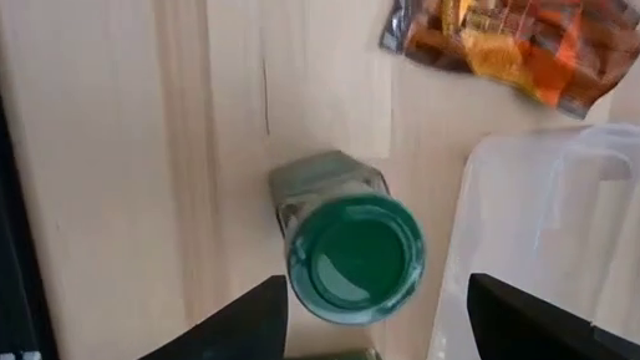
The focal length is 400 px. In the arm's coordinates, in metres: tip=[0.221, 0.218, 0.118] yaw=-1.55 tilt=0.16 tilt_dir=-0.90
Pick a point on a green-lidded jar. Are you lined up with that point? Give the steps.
Green-lidded jar: pixel (352, 254)
Going straight down, the gripper lands at: (367, 269)
Offset right in the image ≈ -0.005 m
Offset up in the image ≈ 0.005 m
Image right, in the arm's axes = (cos(yaw), sin(yaw)) = (cos(-1.55), sin(-1.55)) = (0.021, -1.000)
Image up, in the arm's axes = (-sin(yaw), cos(yaw)) = (1.000, 0.021)
Move = offset right × image right + offset up × image up = -0.005 × (0.021, -1.000) + 0.005 × (1.000, 0.021) = (0.005, 0.005) m
Goal = tip + move = (0.221, 0.218) + (0.005, 0.005) = (0.226, 0.223) m
Distance to move = √(0.005² + 0.005²) = 0.007 m
Lined up (within 0.02 m)? 0.007 < 0.02, so yes
